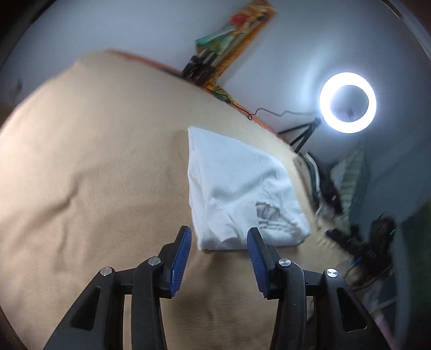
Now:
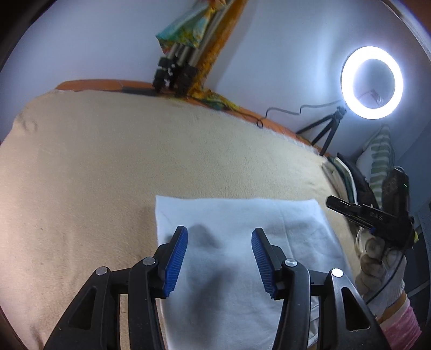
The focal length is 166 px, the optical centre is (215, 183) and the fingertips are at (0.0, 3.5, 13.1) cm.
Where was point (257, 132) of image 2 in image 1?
[247, 121]
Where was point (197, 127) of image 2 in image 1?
[209, 106]
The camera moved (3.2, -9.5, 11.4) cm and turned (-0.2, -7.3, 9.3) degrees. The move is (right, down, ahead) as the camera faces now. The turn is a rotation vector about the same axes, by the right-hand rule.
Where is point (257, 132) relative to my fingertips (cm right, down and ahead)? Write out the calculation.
Match in image 1: (247, 121)
Lens distortion: too large to triangulate
Estimated depth ≈ 32.8 cm
Right of the camera ≈ 8.8 cm
Down from the camera ≈ -10.8 cm
Offset = (right, down, depth) − fingertips = (8.8, -10.8, 32.8) − (0.0, 3.5, 13.1) = (8.8, -14.3, 19.7) cm
Would the fingertips close on that exact spot? no
